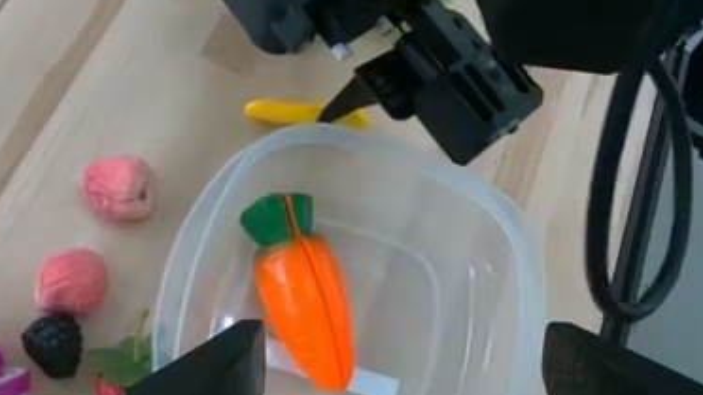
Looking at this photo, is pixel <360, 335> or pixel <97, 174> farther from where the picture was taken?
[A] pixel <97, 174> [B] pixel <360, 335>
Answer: B
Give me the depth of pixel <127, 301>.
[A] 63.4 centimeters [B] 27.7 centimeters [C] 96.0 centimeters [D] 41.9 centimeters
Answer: B
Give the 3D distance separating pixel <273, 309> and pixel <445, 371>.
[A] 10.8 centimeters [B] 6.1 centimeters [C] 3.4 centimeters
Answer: A
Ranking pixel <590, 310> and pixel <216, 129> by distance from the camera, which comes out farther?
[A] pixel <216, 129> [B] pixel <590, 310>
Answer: B
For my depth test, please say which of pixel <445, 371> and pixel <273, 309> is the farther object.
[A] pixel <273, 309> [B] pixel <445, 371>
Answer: B
